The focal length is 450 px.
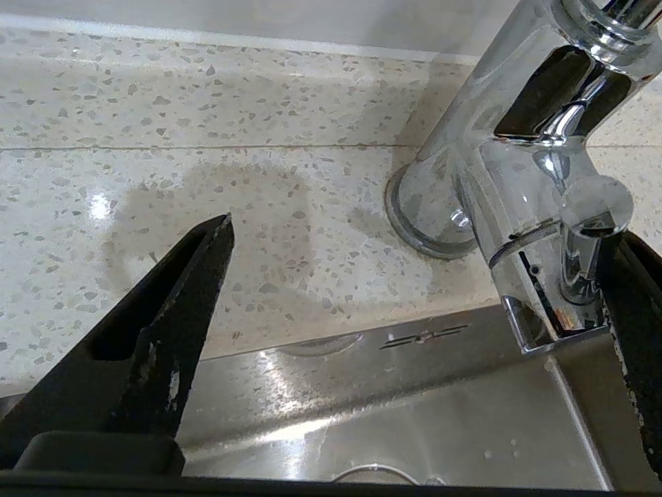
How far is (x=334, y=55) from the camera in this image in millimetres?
206

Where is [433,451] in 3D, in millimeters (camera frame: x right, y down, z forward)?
(91, 180, 388)

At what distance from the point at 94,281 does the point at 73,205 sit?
3.6cm

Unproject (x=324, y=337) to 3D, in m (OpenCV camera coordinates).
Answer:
(-0.002, 0.039, 0.195)

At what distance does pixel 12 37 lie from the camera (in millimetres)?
174

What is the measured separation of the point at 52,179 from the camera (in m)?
0.192

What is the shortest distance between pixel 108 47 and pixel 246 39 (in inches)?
2.13

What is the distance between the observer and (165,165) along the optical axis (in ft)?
0.682

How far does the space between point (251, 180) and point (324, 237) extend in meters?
0.044

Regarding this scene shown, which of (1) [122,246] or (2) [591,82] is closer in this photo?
(2) [591,82]

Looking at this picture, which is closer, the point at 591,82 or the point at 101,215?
the point at 591,82

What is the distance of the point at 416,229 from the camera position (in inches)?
8.67

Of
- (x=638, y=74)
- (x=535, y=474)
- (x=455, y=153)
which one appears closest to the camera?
(x=638, y=74)

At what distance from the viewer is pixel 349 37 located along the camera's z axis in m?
0.206

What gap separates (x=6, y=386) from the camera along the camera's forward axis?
0.509ft

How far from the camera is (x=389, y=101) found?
22.1 cm

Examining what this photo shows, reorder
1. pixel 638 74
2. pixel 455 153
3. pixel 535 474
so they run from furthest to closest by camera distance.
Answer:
pixel 535 474 → pixel 455 153 → pixel 638 74

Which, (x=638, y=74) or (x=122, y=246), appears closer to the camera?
(x=638, y=74)

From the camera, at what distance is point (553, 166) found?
0.523 ft

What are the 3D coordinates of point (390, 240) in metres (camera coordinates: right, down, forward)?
(0.030, -0.004, 0.223)

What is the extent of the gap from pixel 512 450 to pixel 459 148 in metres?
0.346

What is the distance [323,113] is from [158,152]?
0.258 ft

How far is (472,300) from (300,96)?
131 mm
